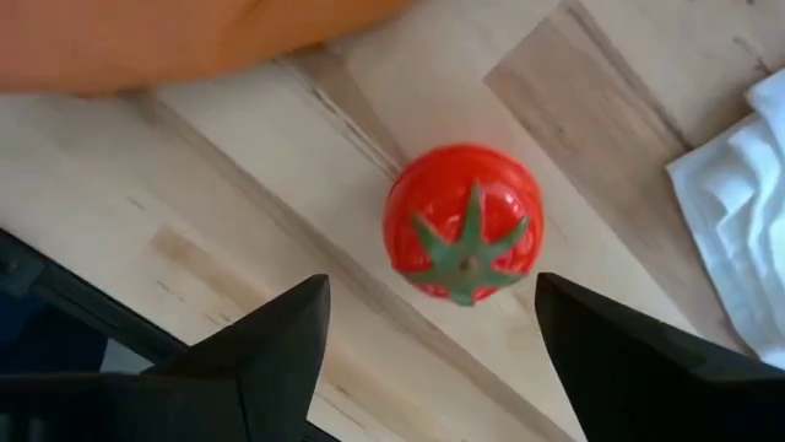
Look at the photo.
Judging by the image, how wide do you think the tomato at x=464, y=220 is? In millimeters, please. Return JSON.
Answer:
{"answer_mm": 51}
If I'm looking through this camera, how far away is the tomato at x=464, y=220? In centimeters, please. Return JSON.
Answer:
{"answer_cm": 11.5}
